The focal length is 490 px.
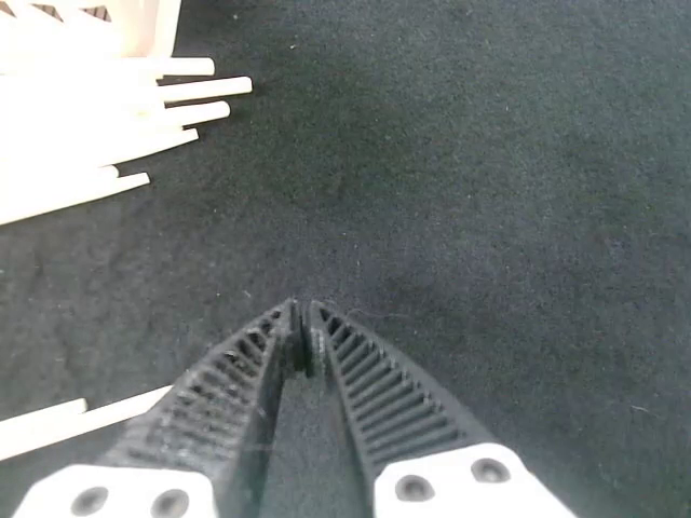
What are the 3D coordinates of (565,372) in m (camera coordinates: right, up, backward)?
(0.079, -0.042, -0.173)

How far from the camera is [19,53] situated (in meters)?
0.175

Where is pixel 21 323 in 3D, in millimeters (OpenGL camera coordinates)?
(-109, -24, -168)

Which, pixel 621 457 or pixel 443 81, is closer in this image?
pixel 621 457

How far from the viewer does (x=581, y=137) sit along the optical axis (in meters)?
0.201

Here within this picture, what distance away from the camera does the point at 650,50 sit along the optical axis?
216 mm

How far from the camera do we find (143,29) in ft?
0.614

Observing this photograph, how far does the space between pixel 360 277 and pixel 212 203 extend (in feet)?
0.204

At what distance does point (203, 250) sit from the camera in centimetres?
17.9

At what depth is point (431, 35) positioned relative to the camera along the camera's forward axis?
0.698ft

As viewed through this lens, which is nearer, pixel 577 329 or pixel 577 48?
pixel 577 329

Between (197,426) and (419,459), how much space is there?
0.133 ft

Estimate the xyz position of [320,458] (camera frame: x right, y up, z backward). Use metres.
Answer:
(-0.007, -0.067, -0.160)

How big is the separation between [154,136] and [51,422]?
0.349ft

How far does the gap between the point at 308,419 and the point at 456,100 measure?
13.8 cm

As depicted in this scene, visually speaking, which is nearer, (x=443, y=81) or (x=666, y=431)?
(x=666, y=431)

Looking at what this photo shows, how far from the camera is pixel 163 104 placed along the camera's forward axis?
0.191 metres

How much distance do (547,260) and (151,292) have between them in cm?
14.5

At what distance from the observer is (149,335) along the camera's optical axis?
0.554 feet

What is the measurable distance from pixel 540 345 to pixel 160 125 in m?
0.163

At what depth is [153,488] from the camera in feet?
0.247
